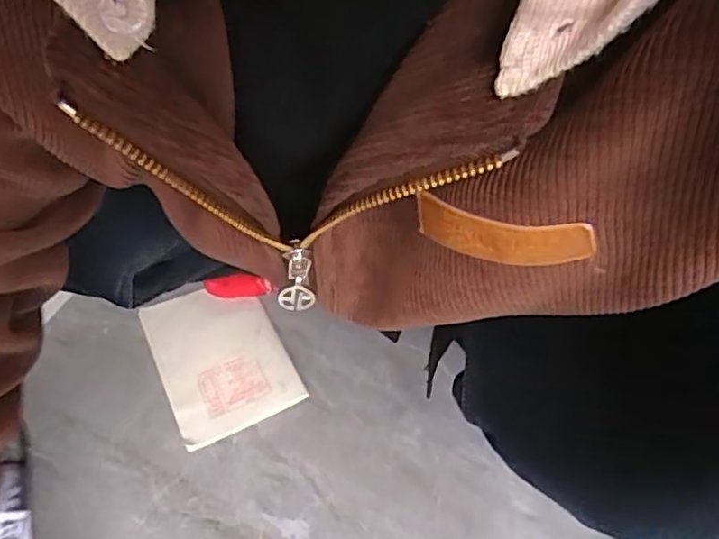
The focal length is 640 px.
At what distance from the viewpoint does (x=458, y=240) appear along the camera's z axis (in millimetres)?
204

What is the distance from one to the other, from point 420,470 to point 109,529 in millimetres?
286

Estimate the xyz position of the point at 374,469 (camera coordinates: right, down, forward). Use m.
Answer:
(0.015, 0.191, 0.609)

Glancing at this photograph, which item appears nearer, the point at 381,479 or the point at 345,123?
the point at 345,123

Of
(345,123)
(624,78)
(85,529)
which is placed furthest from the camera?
(85,529)

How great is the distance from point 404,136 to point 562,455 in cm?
22.7

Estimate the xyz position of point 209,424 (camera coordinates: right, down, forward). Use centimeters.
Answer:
(-14.9, 15.5, 63.0)

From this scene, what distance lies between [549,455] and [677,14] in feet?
0.855

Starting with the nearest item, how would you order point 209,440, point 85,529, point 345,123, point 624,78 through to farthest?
point 624,78
point 345,123
point 85,529
point 209,440

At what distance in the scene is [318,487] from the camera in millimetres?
596

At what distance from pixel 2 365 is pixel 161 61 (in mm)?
260

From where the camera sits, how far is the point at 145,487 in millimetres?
585

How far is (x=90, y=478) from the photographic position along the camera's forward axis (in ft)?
1.948

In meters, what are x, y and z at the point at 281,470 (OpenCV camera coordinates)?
(-0.074, 0.193, 0.607)

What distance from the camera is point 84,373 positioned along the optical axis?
0.679 metres

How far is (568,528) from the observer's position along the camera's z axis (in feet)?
1.922

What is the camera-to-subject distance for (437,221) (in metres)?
0.209

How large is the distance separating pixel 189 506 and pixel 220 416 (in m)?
0.090

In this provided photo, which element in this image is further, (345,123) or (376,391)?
(376,391)

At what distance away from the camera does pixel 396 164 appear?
186mm

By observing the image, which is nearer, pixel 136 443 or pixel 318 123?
pixel 318 123

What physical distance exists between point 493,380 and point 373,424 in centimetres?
29.7

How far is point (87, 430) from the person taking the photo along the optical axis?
629mm
